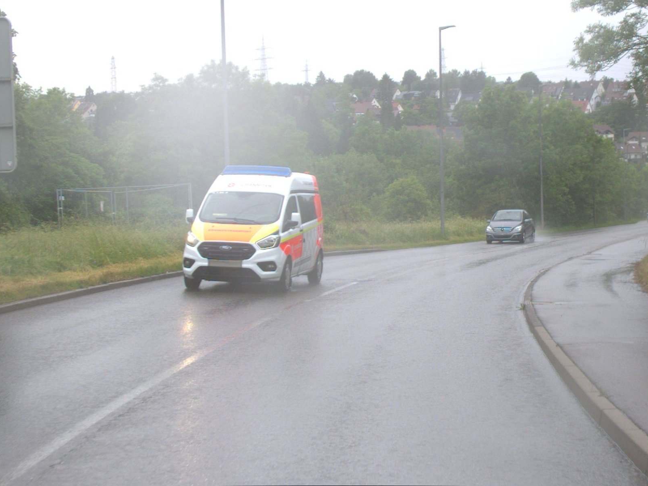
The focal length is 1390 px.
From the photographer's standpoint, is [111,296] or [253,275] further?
[253,275]

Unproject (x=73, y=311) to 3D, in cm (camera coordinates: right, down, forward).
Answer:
(-367, 99, 2033)

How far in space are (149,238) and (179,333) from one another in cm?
1471

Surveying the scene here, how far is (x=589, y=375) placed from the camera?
503 inches

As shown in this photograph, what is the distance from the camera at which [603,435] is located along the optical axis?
10.0 metres

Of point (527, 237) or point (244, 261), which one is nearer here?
point (244, 261)

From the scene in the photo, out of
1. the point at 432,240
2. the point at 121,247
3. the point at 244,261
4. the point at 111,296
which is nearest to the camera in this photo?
the point at 111,296

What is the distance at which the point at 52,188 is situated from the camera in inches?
2690

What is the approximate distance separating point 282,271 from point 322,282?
6.65 feet

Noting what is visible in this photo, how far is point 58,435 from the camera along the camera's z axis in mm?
9494

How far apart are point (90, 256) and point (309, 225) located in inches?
178

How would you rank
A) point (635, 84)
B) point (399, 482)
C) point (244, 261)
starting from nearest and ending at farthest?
point (399, 482), point (244, 261), point (635, 84)

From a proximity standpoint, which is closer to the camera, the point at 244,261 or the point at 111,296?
the point at 111,296

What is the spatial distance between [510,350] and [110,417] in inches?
282

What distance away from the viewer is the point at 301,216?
88.1 feet

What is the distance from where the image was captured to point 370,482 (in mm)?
8043

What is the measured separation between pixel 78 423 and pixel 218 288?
16.0 meters

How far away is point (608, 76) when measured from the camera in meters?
37.4

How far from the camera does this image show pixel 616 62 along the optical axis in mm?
37145

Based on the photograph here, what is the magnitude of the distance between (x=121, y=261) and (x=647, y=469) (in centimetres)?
2187

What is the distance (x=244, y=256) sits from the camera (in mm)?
26116

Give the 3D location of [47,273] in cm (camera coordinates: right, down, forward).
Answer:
(-494, 55, 2490)

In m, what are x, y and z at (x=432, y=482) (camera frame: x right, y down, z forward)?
(0.63, 1.38, 8.04)
